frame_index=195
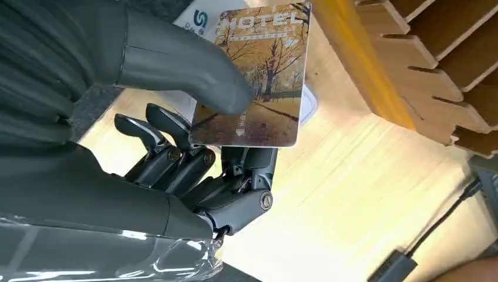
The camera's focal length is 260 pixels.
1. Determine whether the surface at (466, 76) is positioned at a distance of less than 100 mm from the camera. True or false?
False
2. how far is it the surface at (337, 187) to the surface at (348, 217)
58 mm
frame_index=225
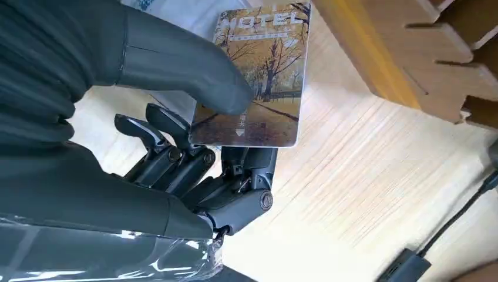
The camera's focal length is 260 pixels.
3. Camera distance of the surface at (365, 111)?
244 mm
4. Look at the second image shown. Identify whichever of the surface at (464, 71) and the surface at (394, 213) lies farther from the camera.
The surface at (394, 213)
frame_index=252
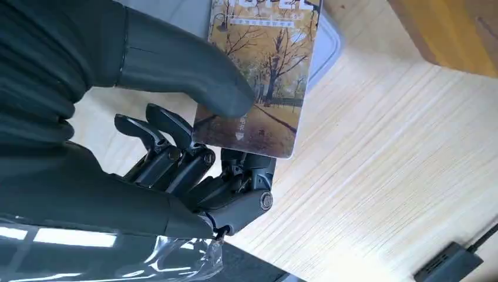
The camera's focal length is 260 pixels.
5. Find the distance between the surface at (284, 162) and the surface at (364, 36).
111 mm
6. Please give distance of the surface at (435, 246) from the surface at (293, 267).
187 mm
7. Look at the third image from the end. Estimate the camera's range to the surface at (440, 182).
360 mm
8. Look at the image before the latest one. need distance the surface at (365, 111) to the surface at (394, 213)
162 mm
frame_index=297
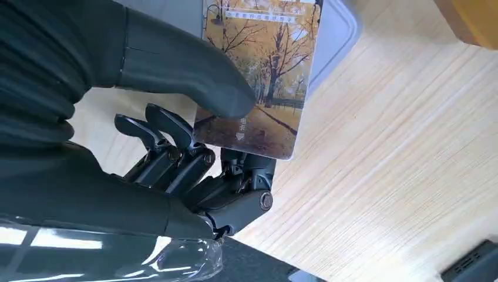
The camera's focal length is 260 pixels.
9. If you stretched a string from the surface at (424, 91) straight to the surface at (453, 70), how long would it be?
22 mm
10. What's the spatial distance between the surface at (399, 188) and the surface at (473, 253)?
163 mm
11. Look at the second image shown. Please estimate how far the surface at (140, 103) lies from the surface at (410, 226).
367 mm
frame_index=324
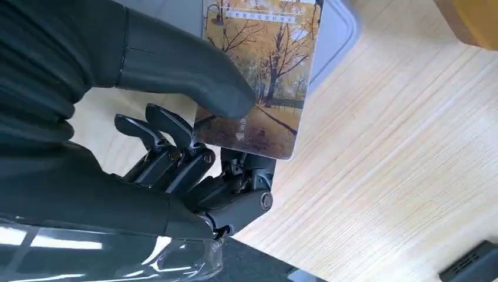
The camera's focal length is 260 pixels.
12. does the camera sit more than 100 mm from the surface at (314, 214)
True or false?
True
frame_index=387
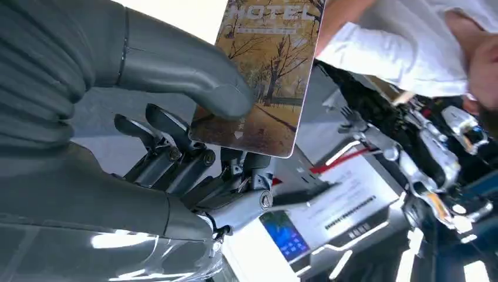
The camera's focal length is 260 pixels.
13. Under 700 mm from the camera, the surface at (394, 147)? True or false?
False
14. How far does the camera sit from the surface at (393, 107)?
1817 mm
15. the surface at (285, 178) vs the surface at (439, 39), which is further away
The surface at (285, 178)
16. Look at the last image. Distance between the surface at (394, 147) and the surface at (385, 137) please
93 mm
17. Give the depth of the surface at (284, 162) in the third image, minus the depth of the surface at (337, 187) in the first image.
-82 mm
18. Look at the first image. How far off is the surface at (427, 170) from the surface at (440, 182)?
42 mm
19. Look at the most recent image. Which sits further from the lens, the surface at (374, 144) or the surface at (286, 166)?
The surface at (374, 144)
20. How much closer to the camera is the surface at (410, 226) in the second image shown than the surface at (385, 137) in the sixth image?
1382 mm
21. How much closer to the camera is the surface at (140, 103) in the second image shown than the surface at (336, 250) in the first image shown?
149 mm
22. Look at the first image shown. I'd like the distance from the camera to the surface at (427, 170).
341 mm
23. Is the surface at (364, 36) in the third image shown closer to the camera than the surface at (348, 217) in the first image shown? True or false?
True
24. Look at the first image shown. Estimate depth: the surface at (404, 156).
314 mm
